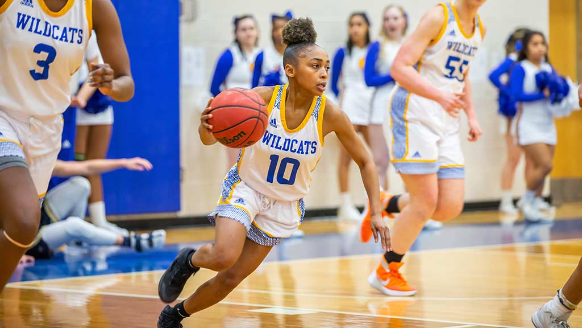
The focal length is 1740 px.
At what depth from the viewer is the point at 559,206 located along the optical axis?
75.7 ft

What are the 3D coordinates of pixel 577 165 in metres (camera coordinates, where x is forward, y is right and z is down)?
(24.45, 4.04, 0.03)

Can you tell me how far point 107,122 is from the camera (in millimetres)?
15453

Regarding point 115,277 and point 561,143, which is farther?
point 561,143

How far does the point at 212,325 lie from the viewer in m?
8.23

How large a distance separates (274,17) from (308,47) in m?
8.96

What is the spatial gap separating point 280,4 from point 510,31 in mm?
4294

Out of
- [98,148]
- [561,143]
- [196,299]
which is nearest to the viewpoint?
[196,299]

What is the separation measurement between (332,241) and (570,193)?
9487 millimetres

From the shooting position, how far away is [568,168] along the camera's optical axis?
24328mm

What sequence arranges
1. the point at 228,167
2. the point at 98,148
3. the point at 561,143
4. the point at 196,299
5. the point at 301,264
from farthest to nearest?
the point at 561,143, the point at 228,167, the point at 98,148, the point at 301,264, the point at 196,299

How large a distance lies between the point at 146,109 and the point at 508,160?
599 cm

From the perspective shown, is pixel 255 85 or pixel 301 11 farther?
pixel 301 11

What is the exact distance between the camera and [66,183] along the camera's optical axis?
13664 millimetres

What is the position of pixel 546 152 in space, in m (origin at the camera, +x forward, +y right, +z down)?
(19.00, 2.79, -0.12)

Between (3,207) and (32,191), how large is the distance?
0.17 meters

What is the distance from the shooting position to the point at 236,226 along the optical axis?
7.41 metres

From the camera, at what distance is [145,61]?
56.6 feet

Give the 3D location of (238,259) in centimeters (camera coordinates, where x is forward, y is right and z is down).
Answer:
(771, -23, 42)

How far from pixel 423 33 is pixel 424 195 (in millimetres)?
930

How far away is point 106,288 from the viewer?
34.7 feet

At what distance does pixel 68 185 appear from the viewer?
13.7 metres

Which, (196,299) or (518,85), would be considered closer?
(196,299)
